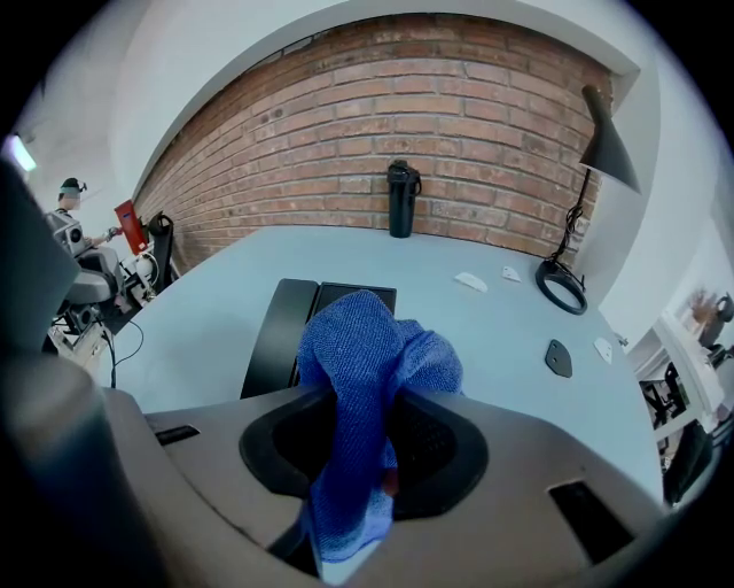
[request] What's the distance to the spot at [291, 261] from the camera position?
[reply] From where the picture was taken, the spot at [291, 261] is about 42.5 centimetres away.
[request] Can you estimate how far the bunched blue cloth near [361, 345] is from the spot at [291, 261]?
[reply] The distance separating the spot at [291, 261] and the bunched blue cloth near [361, 345] is roughly 39.8 centimetres.
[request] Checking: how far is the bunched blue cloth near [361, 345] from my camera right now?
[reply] The bunched blue cloth near [361, 345] lies at roughly 9.3 centimetres from the camera.
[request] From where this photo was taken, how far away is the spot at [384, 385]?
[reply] Measured from the camera, the spot at [384, 385] is 8.6 centimetres away.
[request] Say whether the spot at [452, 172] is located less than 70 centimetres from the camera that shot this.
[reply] Yes.
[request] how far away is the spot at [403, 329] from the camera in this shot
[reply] In camera coordinates, the spot at [403, 329] has a depth of 10.6 centimetres.
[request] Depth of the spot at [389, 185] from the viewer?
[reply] The distance between the lens and the spot at [389, 185] is 43.3 centimetres.
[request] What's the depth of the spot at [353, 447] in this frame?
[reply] The distance from the camera to the spot at [353, 447] is 7.8 centimetres.
